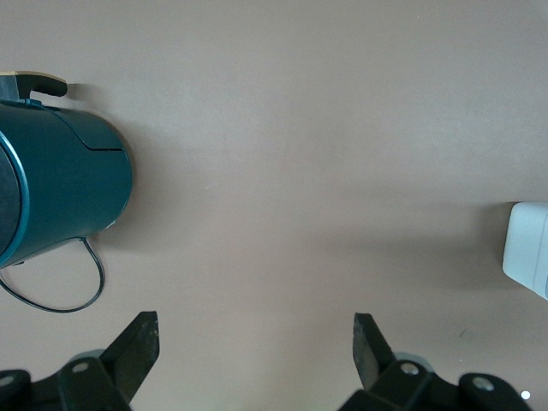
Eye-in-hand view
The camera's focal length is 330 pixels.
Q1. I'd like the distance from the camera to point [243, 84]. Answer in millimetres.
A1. approx. 580 mm

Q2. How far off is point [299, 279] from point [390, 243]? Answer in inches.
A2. approx. 7.2 in

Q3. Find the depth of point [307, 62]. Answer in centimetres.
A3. approx. 57.1 cm

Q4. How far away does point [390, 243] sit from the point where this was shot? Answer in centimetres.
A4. approx. 61.8 cm

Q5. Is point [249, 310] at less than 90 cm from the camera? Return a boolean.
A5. true

